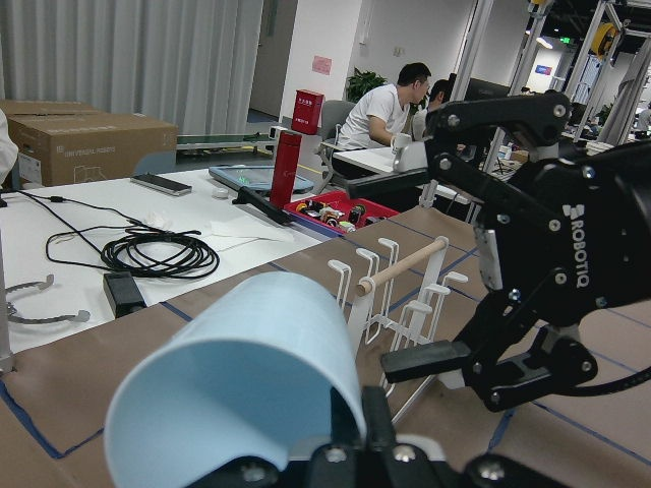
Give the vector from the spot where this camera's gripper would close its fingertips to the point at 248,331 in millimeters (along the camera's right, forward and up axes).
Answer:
(-35, -24, 33)

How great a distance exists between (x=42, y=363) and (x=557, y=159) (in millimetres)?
560

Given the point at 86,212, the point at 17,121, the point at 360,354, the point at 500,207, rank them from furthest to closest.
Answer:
the point at 17,121, the point at 86,212, the point at 360,354, the point at 500,207

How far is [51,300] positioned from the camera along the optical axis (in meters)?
0.76

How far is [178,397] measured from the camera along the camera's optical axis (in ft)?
0.58

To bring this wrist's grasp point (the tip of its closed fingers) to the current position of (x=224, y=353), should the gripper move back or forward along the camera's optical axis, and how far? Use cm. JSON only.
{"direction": "forward", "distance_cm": 3.2}

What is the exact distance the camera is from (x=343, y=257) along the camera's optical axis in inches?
38.12

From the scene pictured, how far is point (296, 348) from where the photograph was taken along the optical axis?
0.13 metres

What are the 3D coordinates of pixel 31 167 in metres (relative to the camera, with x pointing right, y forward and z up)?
(-1.623, 2.547, 0.414)

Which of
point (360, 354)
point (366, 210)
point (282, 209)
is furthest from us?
point (366, 210)

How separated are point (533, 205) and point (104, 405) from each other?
18.72 inches

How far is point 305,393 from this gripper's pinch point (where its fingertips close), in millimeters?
36

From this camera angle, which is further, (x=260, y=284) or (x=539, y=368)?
(x=539, y=368)

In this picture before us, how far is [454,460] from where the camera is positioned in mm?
532

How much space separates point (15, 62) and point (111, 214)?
252.6cm

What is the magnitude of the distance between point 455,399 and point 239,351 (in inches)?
20.09

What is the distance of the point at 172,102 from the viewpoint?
13.000 ft

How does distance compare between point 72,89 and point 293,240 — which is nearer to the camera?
point 293,240

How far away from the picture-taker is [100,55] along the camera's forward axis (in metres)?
3.33

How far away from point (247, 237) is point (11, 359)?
680 mm

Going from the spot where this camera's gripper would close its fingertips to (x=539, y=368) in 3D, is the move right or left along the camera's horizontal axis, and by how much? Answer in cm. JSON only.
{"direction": "right", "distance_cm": 9.3}

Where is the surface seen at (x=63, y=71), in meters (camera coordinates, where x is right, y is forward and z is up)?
(-1.793, 3.158, 1.159)

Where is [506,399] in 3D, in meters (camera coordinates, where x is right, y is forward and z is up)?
(0.086, 0.231, -0.076)

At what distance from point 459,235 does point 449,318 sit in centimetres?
47.2

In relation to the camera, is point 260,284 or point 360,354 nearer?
point 260,284

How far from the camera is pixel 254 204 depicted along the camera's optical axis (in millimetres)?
1325

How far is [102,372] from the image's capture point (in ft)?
1.77
